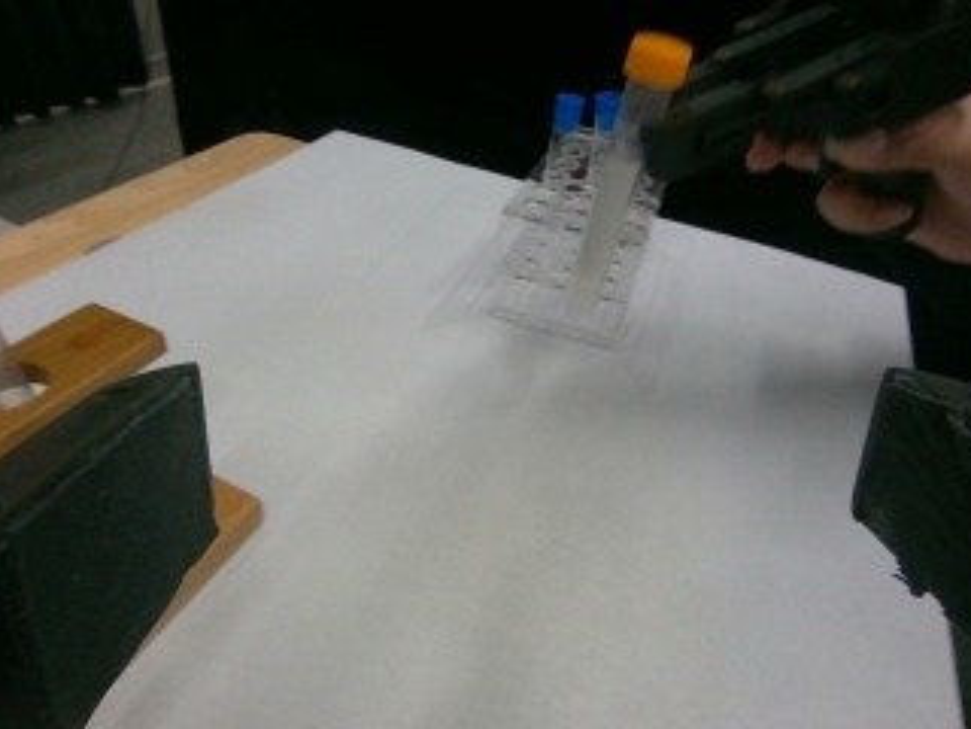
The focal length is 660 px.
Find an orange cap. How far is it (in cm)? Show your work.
Position in the image: (659, 53)
Endpoints: (628, 50), (686, 67)
Size in pixels = √((686 - 628)² + (67 - 50)²) = 60 px
Real size ≈ 2.1 cm
Depth = focal length · real size / size in pixels = 660 · 2.1 / 60 = 23.1 cm
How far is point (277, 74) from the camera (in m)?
1.361
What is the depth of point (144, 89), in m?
2.388
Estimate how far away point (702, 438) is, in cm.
34.1
